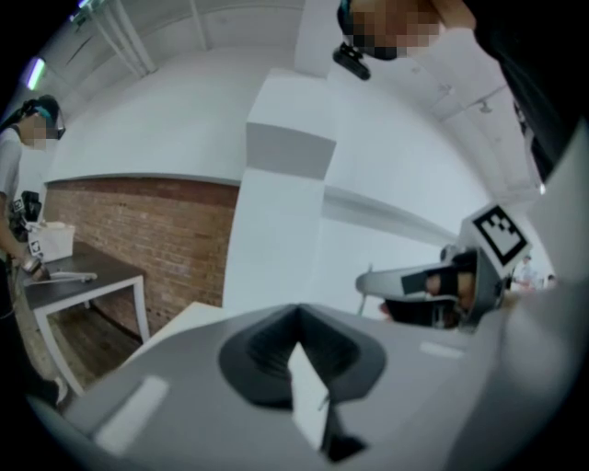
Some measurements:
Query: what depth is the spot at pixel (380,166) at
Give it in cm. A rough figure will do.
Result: 80
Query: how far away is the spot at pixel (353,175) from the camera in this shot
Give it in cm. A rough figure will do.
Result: 75
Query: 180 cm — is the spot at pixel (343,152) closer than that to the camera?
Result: Yes
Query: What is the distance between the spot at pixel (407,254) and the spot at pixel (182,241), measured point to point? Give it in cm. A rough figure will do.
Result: 168
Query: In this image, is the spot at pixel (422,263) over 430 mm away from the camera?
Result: Yes
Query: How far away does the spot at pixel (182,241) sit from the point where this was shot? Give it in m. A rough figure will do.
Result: 0.75
